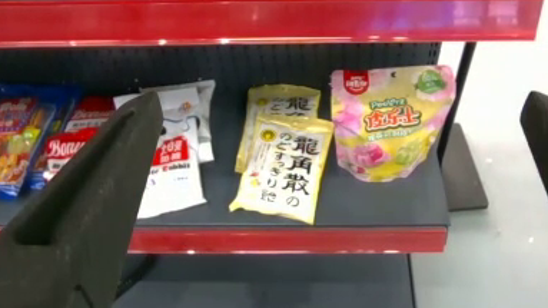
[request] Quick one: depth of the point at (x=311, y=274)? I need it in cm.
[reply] 112.6
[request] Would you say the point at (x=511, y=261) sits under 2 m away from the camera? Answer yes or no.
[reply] Yes
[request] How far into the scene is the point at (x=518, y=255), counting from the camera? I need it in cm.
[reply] 131.9
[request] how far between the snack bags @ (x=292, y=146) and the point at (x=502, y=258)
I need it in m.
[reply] 0.860
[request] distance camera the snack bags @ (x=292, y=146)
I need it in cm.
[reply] 80.6
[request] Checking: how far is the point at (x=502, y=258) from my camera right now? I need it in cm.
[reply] 131.8
